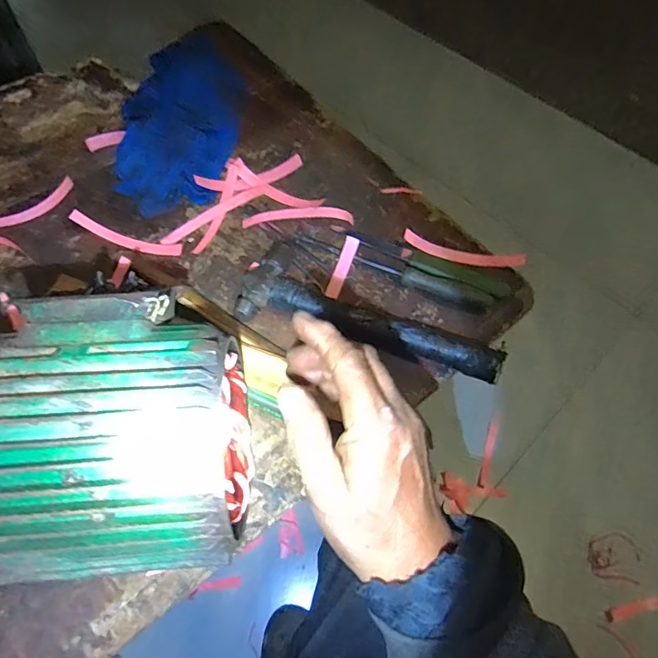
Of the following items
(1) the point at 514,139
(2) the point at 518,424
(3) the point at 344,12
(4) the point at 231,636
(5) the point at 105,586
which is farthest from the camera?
(3) the point at 344,12

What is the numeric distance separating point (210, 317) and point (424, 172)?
134.8cm

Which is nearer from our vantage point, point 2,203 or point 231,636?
point 2,203

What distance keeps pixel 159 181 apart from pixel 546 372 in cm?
106.5

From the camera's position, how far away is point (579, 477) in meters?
1.069

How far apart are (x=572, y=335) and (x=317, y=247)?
99.2 centimetres

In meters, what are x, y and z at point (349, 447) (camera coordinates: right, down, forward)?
(0.011, 0.065, 0.261)

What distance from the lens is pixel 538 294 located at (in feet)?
4.649

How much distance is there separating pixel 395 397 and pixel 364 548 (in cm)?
8.5

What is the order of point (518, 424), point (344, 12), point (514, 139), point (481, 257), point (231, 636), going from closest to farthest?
point (481, 257) → point (231, 636) → point (518, 424) → point (514, 139) → point (344, 12)

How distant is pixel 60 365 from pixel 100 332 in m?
0.035

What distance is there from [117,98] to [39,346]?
522 mm

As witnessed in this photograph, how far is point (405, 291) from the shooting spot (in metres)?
0.562

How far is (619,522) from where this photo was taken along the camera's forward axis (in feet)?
3.288

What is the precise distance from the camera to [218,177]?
2.064 ft

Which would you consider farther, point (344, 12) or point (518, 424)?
point (344, 12)

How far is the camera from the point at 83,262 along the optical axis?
1.880ft

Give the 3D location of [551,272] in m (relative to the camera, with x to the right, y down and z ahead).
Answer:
(0.660, -0.166, 1.410)

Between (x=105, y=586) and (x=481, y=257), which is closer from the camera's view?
(x=105, y=586)

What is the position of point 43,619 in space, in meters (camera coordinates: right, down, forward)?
(-0.244, 0.248, 0.406)

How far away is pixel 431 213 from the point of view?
2.056 feet

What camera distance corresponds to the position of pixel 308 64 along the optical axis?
1.774m

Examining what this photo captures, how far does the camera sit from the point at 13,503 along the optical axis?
0.299 metres
